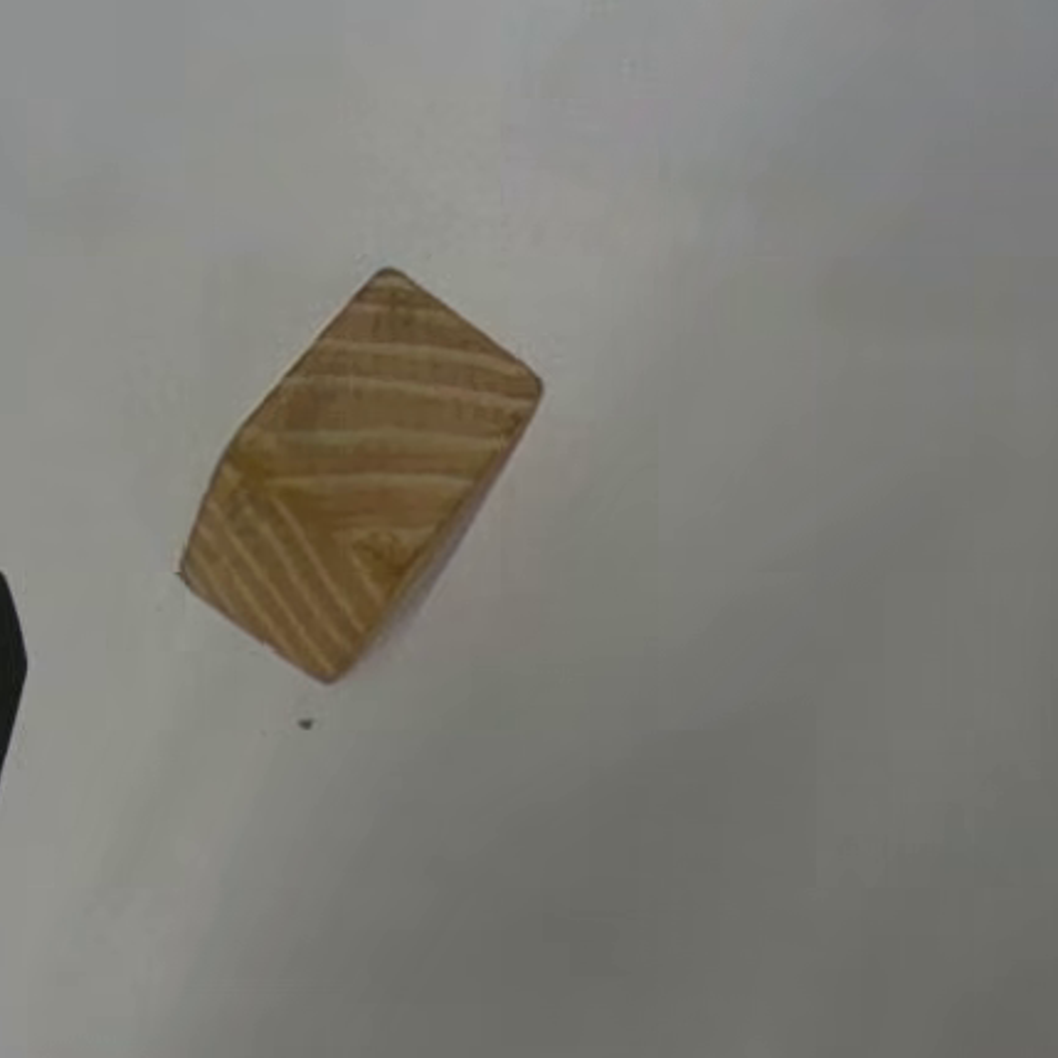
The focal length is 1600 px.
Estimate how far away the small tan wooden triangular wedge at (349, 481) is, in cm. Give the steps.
Physical size ≈ 4.6 cm
Edges: (242, 625), (467, 323)
Size in pixels = √((467 - 242)² + (625 - 323)²) = 377 px
Distance = focal length × physical size / size in pixels = 1600 × 4.6 / 377 = 19.5 cm
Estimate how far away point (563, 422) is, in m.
0.193
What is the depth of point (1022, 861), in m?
0.201
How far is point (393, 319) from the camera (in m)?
0.187
